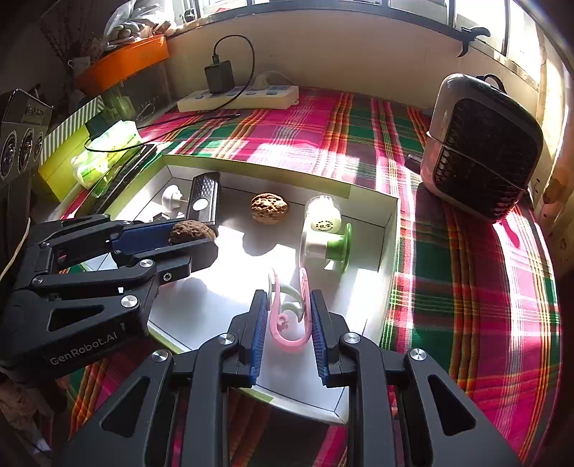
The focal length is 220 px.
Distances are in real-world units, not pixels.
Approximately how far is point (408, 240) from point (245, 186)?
0.495 ft

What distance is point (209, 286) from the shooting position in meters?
0.152

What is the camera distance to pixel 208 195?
0.174 m

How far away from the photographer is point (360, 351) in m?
0.070

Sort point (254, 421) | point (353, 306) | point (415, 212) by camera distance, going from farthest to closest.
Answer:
point (415, 212), point (353, 306), point (254, 421)

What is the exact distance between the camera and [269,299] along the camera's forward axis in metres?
0.127

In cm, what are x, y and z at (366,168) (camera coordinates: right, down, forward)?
(8.8, -7.9, 22.0)

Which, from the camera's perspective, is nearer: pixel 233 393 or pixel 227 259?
pixel 233 393

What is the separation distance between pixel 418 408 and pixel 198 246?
0.418 ft

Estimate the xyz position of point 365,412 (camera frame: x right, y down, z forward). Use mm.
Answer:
(22, 47, 43)

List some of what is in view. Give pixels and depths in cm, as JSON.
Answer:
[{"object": "small white jar", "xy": [323, 216], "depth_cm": 15.1}]

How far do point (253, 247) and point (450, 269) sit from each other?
16.4cm

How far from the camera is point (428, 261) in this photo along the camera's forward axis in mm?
152

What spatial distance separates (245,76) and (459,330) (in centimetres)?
57.9

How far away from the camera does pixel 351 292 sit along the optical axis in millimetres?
142

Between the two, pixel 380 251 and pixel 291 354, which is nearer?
pixel 291 354

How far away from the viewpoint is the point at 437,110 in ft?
0.449

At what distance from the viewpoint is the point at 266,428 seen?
0.317 feet
